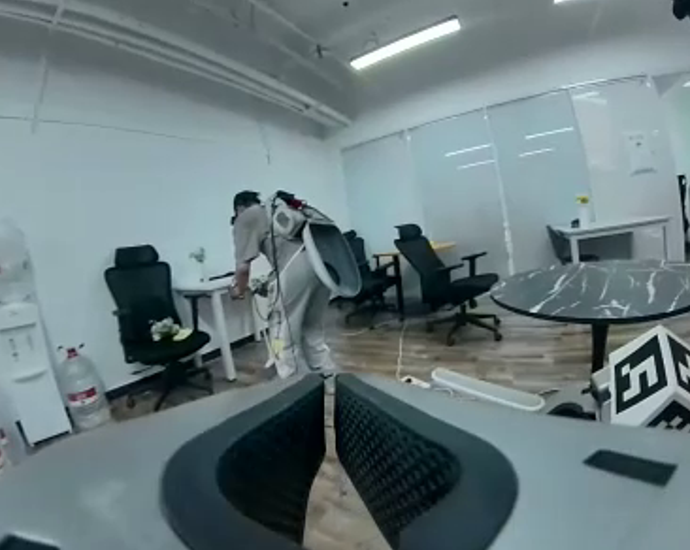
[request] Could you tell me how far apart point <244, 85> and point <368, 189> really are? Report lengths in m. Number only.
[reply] 2.32
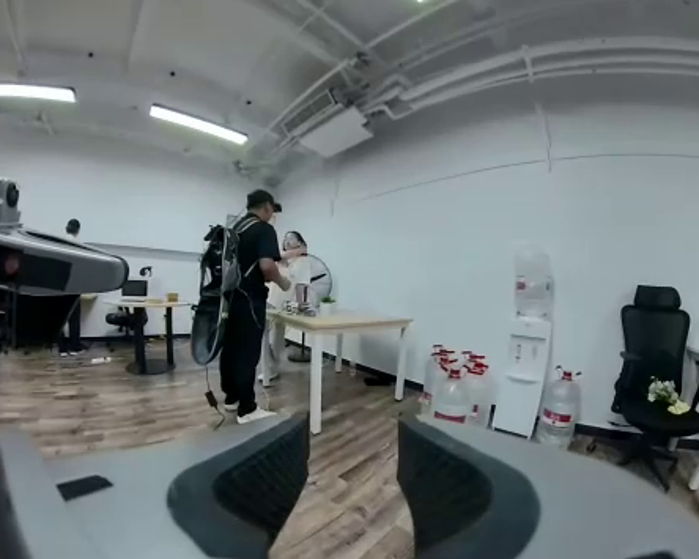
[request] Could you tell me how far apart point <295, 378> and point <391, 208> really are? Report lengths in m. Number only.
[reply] 2.12
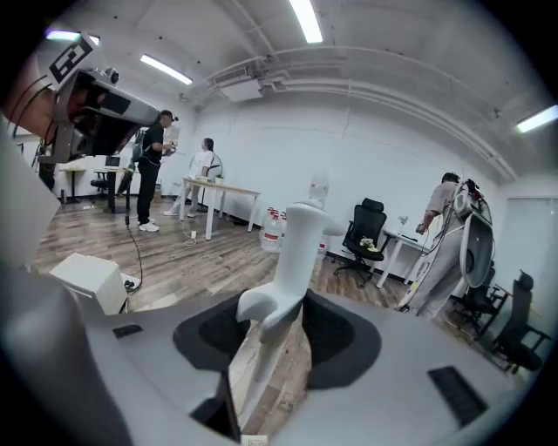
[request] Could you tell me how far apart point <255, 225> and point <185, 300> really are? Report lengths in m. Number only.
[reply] 2.09
